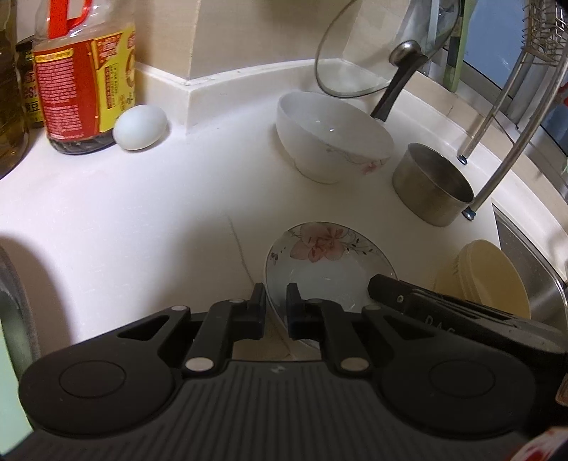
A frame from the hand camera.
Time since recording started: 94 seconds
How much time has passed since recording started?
94 seconds
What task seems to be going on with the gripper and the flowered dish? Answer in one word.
Grasping
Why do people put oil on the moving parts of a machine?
Oil reduces friction, so the parts move smoothly and wear down more slowly.
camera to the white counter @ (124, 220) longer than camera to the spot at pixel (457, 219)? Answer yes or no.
No.
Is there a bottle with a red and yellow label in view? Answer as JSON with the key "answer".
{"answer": "yes"}
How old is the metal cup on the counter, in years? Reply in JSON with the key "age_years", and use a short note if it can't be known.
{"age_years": "can't tell from the photo"}
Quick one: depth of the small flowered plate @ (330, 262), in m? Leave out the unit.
0.201
